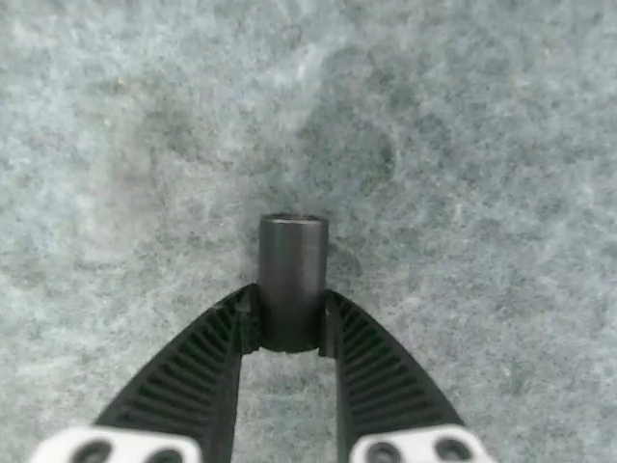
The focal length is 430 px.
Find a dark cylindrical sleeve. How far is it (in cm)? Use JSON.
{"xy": [293, 258], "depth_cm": 11.4}
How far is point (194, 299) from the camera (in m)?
0.133
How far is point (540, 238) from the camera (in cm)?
12.7
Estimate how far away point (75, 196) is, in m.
0.127
